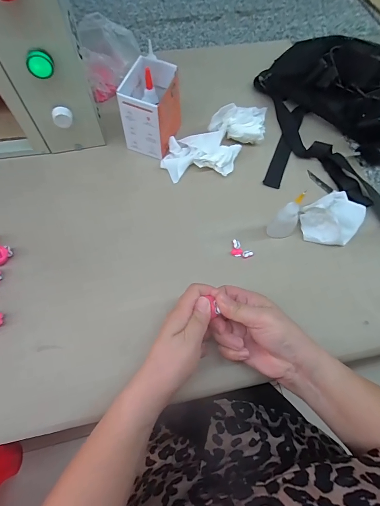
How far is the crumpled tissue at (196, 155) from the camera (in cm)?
44.3
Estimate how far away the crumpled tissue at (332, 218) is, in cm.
39.3
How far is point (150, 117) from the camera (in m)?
0.397
